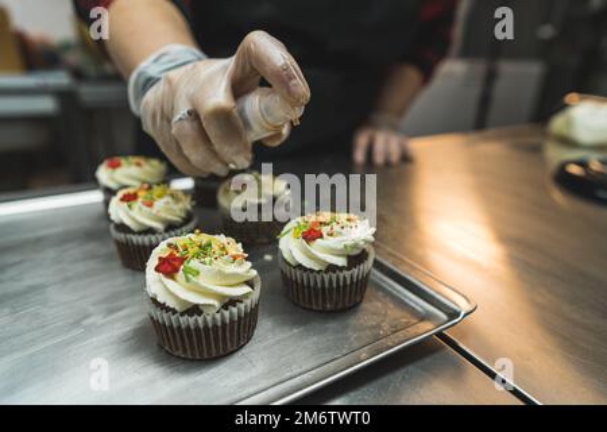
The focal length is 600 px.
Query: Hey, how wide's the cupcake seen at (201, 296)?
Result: 7.1 cm.
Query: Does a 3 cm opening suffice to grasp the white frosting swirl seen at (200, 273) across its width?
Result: No.
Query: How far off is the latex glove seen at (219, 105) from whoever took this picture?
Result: 37.3 cm.
